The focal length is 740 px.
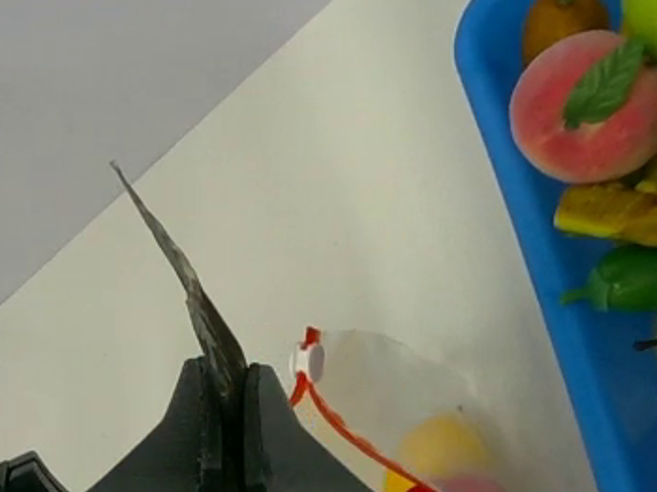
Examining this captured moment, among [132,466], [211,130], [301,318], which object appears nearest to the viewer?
[132,466]

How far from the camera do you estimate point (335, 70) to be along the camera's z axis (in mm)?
688

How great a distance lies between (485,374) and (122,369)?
1.420 ft

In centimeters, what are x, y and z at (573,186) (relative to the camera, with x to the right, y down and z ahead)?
(12.1, -2.9, 38.4)

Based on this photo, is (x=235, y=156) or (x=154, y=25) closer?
(x=154, y=25)

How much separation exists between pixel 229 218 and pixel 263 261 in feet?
0.238

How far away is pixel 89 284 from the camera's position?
872 millimetres

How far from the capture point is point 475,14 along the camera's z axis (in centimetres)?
44.1

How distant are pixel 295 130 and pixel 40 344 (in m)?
0.466

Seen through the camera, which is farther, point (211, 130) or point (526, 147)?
point (211, 130)

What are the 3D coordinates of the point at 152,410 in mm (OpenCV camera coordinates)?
(-182, 170, 738)

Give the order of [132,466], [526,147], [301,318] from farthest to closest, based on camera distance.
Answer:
[301,318], [526,147], [132,466]

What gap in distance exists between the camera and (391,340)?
22.61 inches

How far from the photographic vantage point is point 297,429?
10.5 cm

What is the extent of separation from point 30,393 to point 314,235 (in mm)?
489

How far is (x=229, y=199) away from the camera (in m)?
0.740

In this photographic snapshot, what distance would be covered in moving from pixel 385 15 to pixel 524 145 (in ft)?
1.046

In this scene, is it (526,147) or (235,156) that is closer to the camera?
(526,147)

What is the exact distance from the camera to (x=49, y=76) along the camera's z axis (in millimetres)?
684

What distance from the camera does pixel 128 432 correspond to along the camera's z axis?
75.5cm

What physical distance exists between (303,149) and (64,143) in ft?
0.882

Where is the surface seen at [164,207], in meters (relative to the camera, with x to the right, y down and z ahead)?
(-0.184, -0.043, 0.809)

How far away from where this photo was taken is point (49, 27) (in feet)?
2.091
